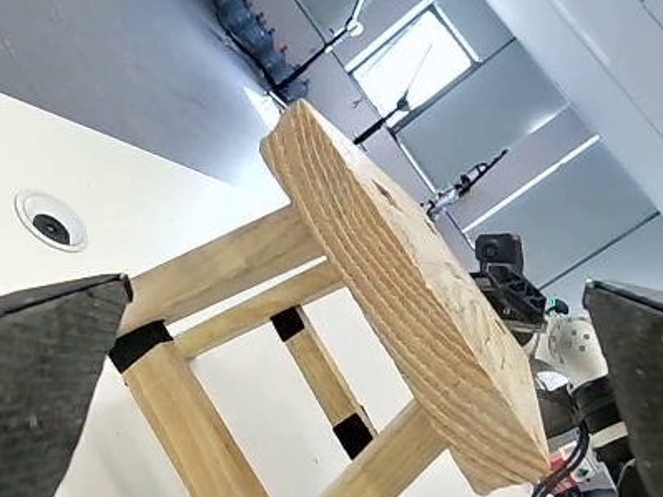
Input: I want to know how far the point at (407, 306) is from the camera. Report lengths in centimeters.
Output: Around 16.7 centimeters.
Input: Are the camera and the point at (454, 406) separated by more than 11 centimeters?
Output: yes
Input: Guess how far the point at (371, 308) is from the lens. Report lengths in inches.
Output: 6.8 inches.
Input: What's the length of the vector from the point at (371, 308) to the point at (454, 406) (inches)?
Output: Estimated: 1.7 inches.
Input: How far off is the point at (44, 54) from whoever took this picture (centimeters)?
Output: 209.6 centimeters from the camera.
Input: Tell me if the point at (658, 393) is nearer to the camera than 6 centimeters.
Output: no
